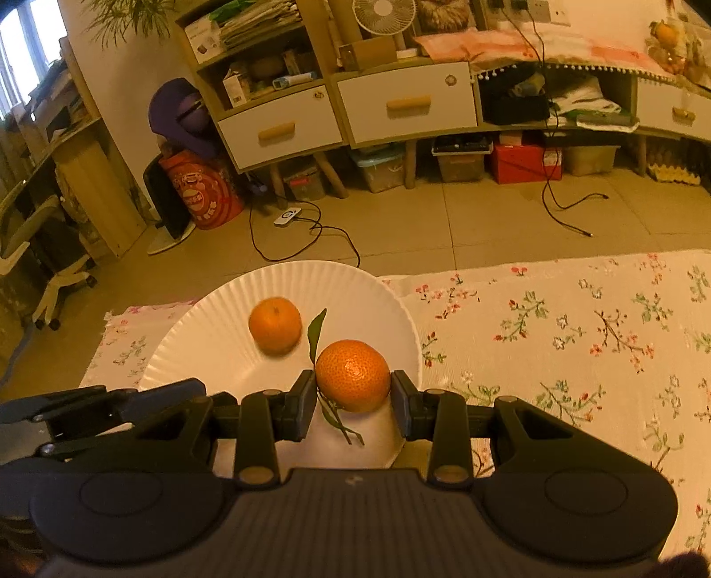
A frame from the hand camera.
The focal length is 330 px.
> Which of the surface at (297, 359) and the surface at (189, 66) is at the greater distance from the camera? Answer in a sentence.
The surface at (189, 66) is further.
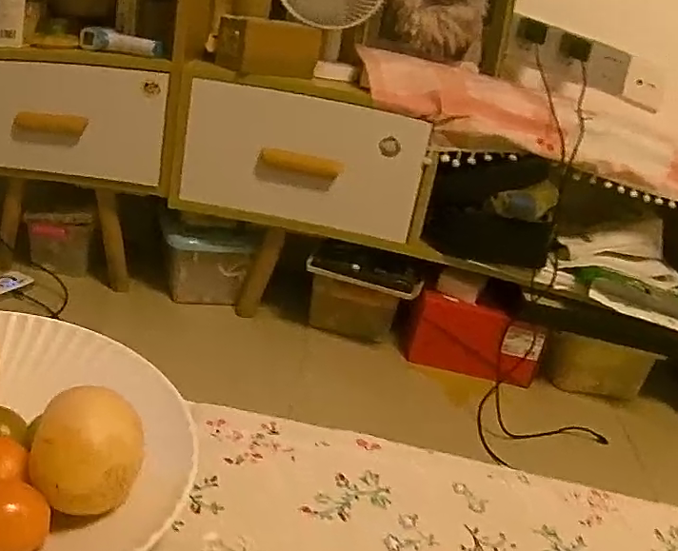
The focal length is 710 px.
> Which of the surface at (500, 526) and the surface at (147, 211) is at the greater distance from the camera? Answer in a sentence.
The surface at (147, 211) is further.
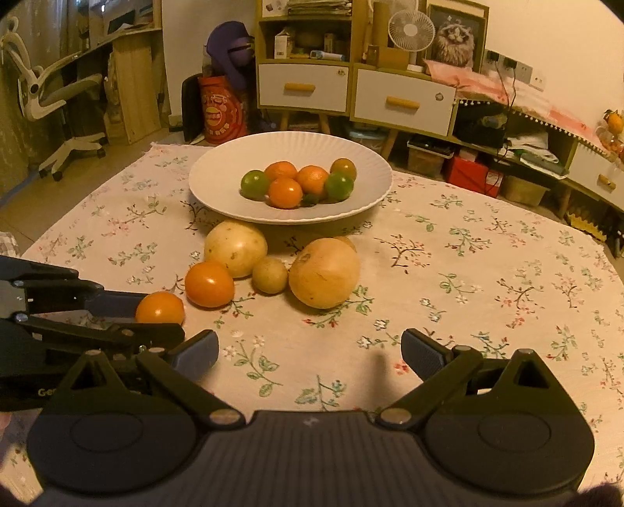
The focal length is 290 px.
> Which of the surface at (238, 456) and the surface at (267, 226) is at the greater distance from the camera? Answer in a sentence.
The surface at (267, 226) is further.
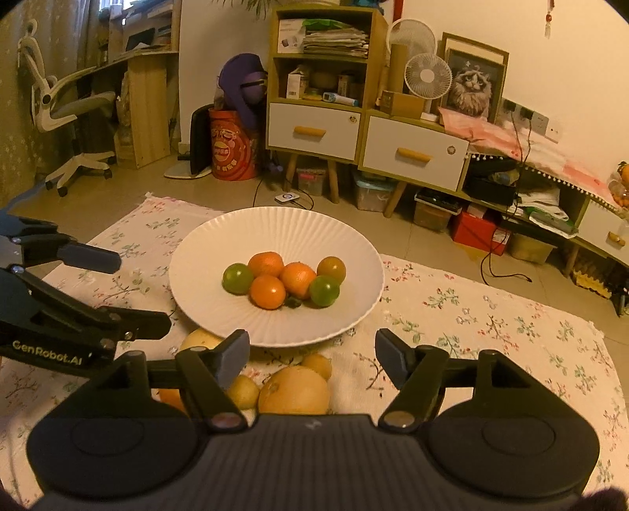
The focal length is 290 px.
> Which of the surface at (296, 97) and the surface at (201, 82) is at the greater distance from the camera? Answer in a sentence.
The surface at (201, 82) is further.
